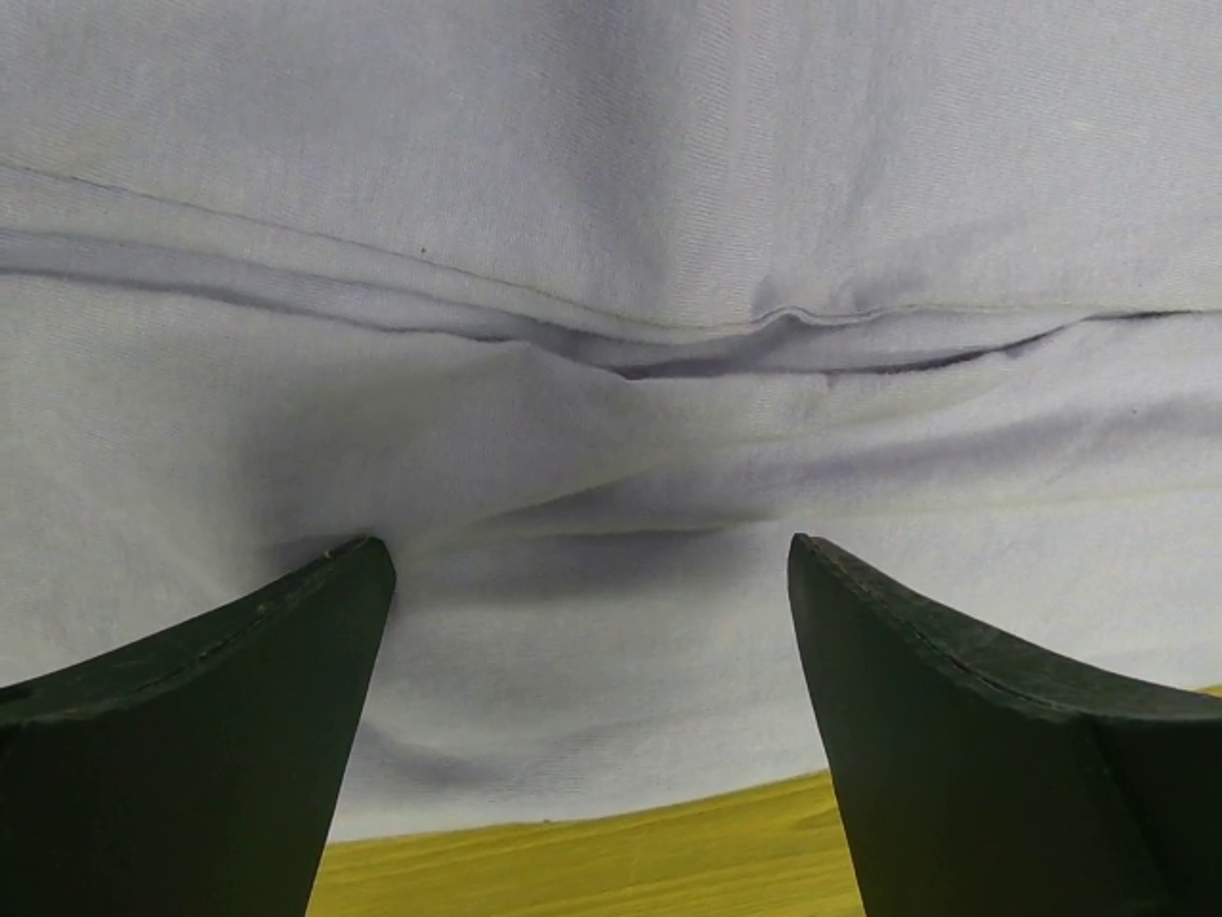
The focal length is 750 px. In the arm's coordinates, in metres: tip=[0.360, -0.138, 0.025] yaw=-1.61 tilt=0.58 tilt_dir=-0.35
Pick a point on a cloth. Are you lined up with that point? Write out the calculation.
Cloth: at (611, 230)
Where the gripper would land: (579, 529)
Offset right in the image ≈ 0.008 m
Offset up in the image ≈ 0.061 m
Image right, in the arm's axes = (cos(yaw), sin(yaw)) = (cos(-1.61), sin(-1.61)) = (-0.039, -0.999)
Image up, in the arm's axes = (-sin(yaw), cos(yaw)) = (0.999, -0.039)
Move = offset right × image right + offset up × image up = 0.008 × (-0.039, -0.999) + 0.061 × (0.999, -0.039) = (0.061, -0.010) m
New position = tip + move = (0.360, -0.138) + (0.061, -0.010) = (0.421, -0.148) m
Distance to move = √(0.061² + (-0.010)²) = 0.062 m
Lined up (within 0.02 m)? 0.062 ≥ 0.02, so no
